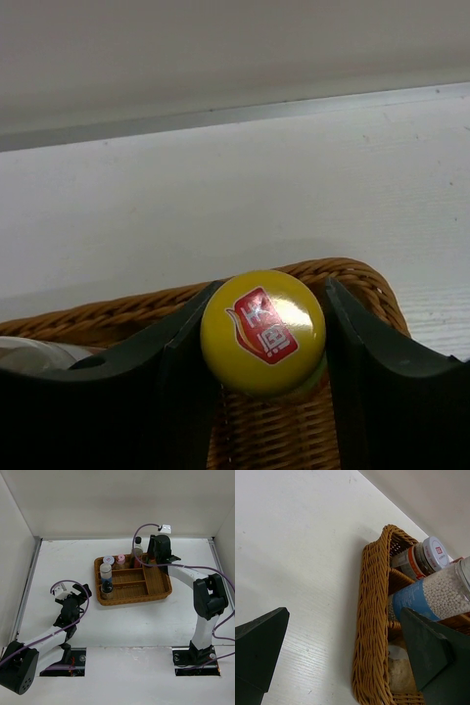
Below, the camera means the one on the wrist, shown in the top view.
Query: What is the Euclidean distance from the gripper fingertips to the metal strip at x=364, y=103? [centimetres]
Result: around 26.8 cm
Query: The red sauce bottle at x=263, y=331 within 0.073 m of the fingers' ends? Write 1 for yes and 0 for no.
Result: 1
